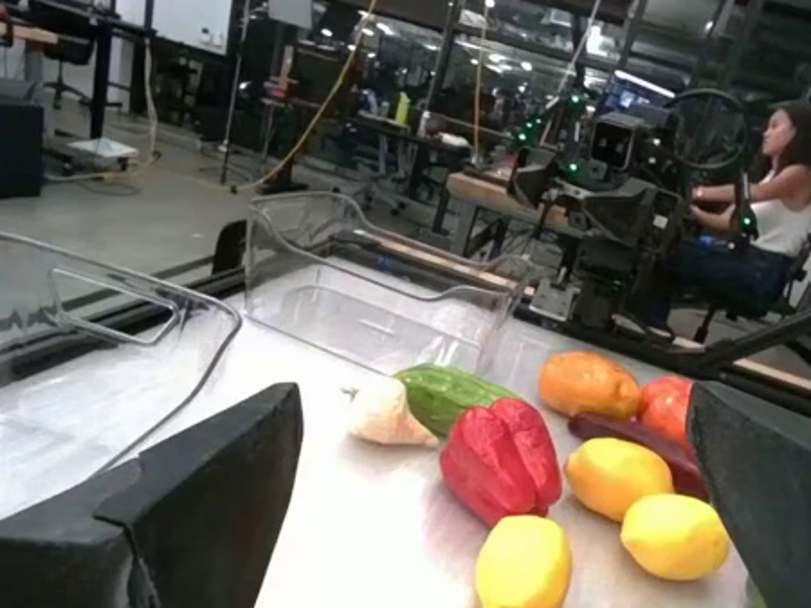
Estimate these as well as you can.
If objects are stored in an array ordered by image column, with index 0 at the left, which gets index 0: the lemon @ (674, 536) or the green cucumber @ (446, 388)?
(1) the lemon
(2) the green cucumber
2

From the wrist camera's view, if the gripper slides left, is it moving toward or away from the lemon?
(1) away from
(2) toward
1

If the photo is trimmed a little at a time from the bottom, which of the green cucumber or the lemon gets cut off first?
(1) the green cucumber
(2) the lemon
2

